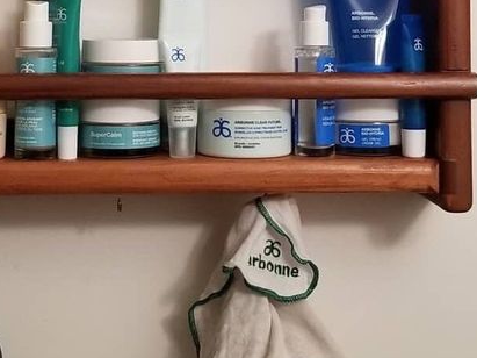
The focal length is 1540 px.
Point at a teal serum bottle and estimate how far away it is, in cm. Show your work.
Position in the image: (35, 64)
Opposite edges: (35, 157), (36, 0)
Span in pixels = √((36 − 35)² + (157 − 0)²) = 157 px
True span ≈ 12.1 cm
Distance from the camera = focal length × true span ÷ span in pixels = 1540 × 12.1 ÷ 157 = 118.7 cm
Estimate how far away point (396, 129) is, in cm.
120.6
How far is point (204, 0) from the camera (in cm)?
124.2
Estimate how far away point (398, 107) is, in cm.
120.8
